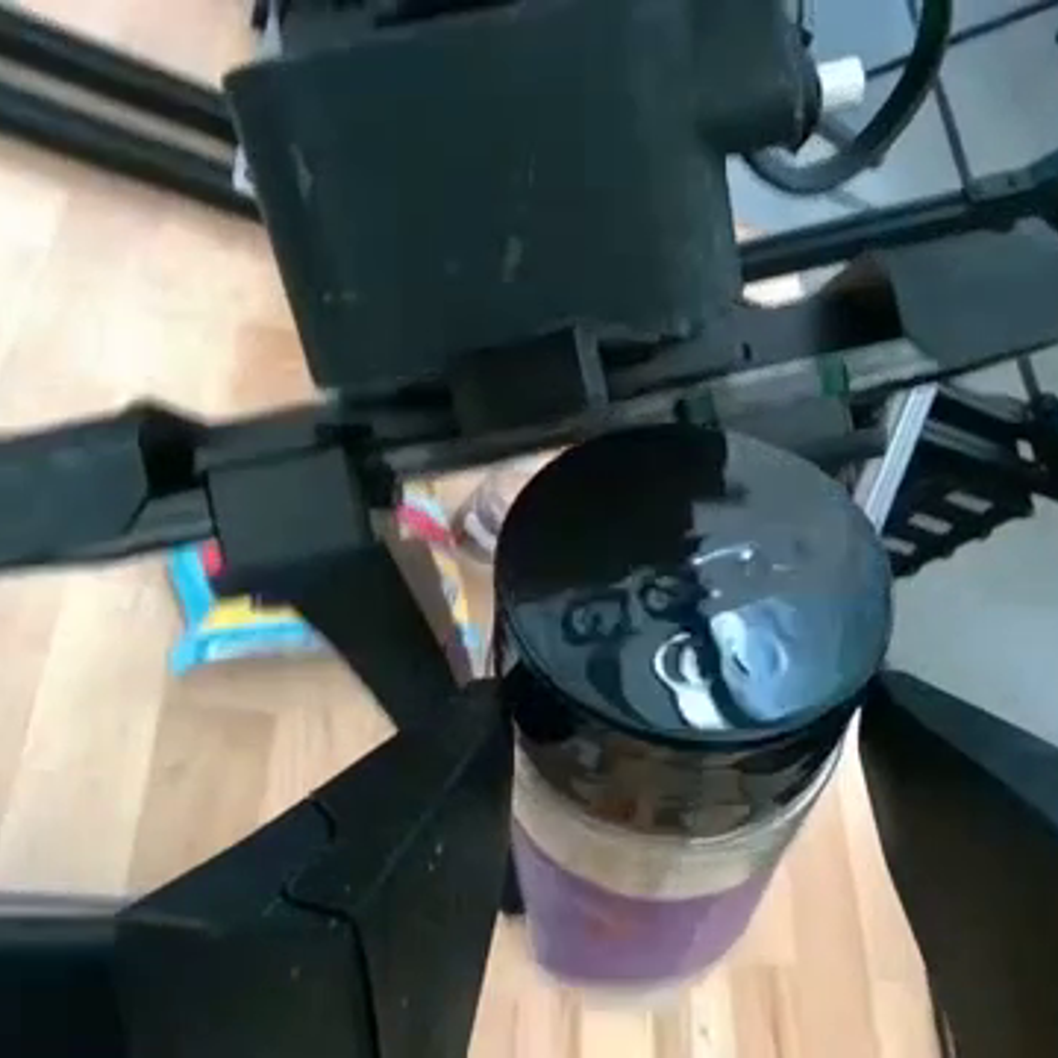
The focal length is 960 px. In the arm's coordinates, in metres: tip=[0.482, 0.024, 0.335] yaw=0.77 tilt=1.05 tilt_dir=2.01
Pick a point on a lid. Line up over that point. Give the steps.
Lid: at (680, 592)
Going straight down, the gripper lands at: (186, 1043)
Error right in the image ~ -0.009 m (measured in the arm's xy plane; from this camera angle, the point appears right of the landing spot)
Error up in the image ~ 0.006 m
Image right, in the arm's axes = (cos(yaw), sin(yaw)) = (cos(0.77), sin(0.77)) = (0.718, 0.696)
Image up, in the arm's axes = (-sin(yaw), cos(yaw)) = (-0.696, 0.718)
Move = error right * image right + error up * image up = -0.009 * (0.718, 0.696) + 0.006 * (-0.696, 0.718) = (-0.011, -0.002) m
Goal = tip + move = (0.482, 0.024) + (-0.011, -0.002) = (0.471, 0.022) m
Length of the move = sqrt((-0.011)**2 + (-0.002)**2) = 0.011 m
Lined up before moving (within 0.02 m)? 0.011 < 0.02, so yes
